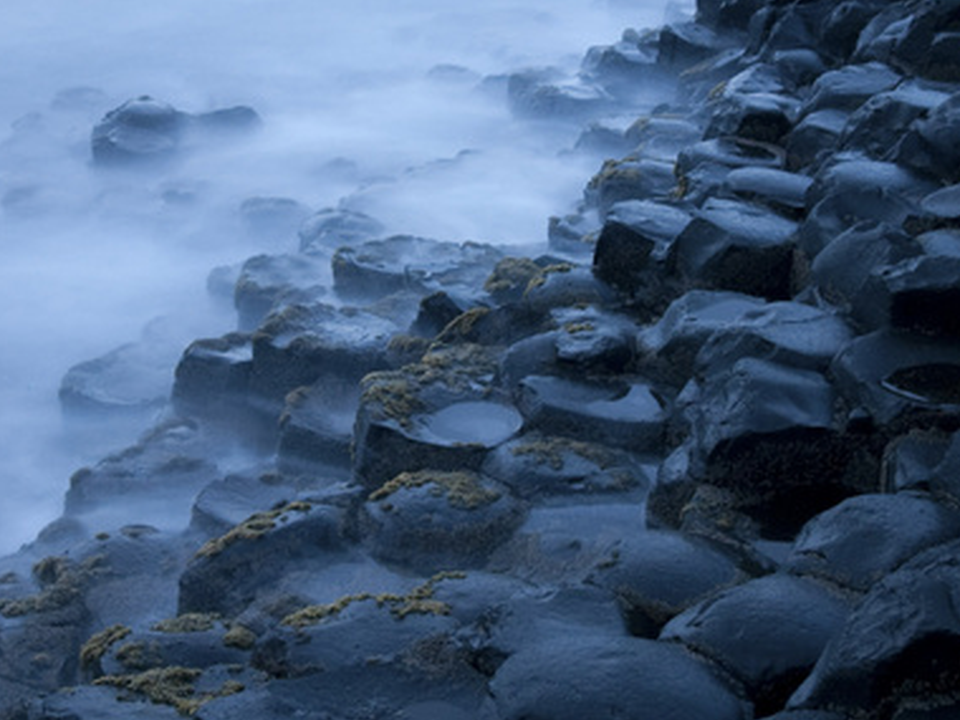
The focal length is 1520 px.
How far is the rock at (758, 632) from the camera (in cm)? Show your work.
Edges: (684, 611), (793, 691)
Actual span: about 23.5 cm
Apparent span = sqrt((793 - 684)^2 + (691 - 611)^2) = 135 px
Distance from the camera = focal length * actual span / apparent span = 1520 * 23.5 / 135 = 264.6 cm
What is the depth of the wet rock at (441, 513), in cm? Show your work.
Edges: (362, 520), (521, 519)
Actual span: about 37.0 cm
Apparent span = sqrt((521 - 362)^2 + (520 - 519)^2) = 159 px
Distance from the camera = focal length * actual span / apparent span = 1520 * 37.0 / 159 = 353.7 cm
